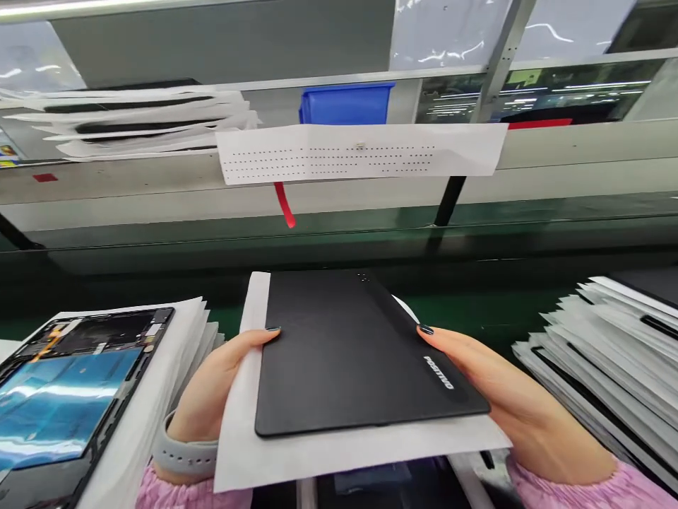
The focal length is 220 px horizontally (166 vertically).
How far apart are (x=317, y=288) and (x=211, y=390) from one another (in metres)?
0.17

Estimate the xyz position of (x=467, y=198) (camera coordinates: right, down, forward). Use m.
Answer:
(0.821, -0.486, 1.579)

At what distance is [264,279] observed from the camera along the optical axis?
1.001 ft

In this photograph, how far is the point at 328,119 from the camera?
535mm

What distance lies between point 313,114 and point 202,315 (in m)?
0.62

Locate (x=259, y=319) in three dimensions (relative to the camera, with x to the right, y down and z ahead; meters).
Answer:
(-0.085, 0.091, 0.222)

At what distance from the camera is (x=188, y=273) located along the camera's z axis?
3.212ft

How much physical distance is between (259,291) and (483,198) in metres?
1.80

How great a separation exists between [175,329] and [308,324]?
18.6cm

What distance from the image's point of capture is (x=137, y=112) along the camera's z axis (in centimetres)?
18.1

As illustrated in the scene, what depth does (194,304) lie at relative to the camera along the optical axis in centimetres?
29.5

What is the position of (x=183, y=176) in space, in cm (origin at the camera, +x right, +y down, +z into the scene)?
(-18.2, -12.0, 23.0)

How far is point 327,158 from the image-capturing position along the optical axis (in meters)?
0.23

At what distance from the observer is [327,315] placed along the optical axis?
9.40 inches

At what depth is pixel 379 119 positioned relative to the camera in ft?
1.81

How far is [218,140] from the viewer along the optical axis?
0.656 ft
